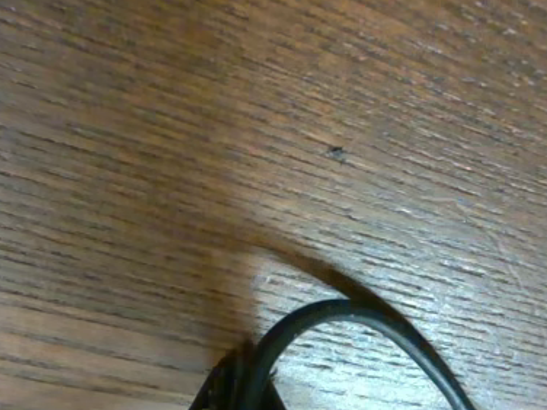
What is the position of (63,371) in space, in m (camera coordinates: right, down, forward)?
(-0.041, 0.033, 0.089)

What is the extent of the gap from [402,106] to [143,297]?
0.179 feet

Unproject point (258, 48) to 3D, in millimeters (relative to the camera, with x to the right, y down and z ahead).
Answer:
(-2, -22, 68)

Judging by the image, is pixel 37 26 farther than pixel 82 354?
No

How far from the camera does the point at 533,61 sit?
0.074m

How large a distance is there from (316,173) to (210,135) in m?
0.018

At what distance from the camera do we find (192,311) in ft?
0.283

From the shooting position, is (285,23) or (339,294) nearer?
(285,23)

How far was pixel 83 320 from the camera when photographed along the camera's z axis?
0.084m

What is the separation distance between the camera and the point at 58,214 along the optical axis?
2.96 inches

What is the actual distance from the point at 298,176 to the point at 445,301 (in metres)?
0.040

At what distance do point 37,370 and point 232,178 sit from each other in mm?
55

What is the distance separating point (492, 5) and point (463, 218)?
0.034m

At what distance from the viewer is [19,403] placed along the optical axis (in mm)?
91

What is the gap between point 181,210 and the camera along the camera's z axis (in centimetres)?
7.8

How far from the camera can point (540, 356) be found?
0.334ft

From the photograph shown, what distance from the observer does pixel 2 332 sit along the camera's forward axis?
0.084 metres

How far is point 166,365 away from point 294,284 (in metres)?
0.031

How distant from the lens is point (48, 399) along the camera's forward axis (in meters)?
0.092

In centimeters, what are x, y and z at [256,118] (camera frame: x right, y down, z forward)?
(-0.3, -1.3, 7.3)
